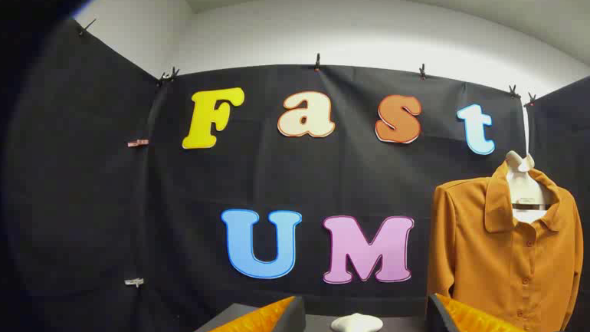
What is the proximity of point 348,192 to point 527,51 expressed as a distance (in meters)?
1.801

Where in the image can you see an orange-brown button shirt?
[515,254]

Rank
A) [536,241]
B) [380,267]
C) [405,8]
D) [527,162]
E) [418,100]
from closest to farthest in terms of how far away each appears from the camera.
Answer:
[536,241] → [527,162] → [380,267] → [418,100] → [405,8]

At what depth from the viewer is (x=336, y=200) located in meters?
0.952

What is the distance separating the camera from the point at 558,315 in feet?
0.723

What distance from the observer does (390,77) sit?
105.1 centimetres

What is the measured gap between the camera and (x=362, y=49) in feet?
3.674

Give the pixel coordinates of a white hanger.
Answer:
[522,179]

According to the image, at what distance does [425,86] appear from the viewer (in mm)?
1026

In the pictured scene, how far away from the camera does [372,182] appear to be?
0.953 metres

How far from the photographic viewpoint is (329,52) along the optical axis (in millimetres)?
1127

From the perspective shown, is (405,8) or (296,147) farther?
(405,8)

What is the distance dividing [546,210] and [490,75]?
3.754 ft

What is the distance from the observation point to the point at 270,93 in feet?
3.512

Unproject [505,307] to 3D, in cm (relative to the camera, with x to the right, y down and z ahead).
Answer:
(40.6, 33.0, 29.2)

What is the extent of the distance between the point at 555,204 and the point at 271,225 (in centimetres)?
92.2

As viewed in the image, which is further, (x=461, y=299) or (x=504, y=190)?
(x=504, y=190)

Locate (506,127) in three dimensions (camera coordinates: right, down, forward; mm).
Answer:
(1055, -277, 944)

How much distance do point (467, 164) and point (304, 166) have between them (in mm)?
718
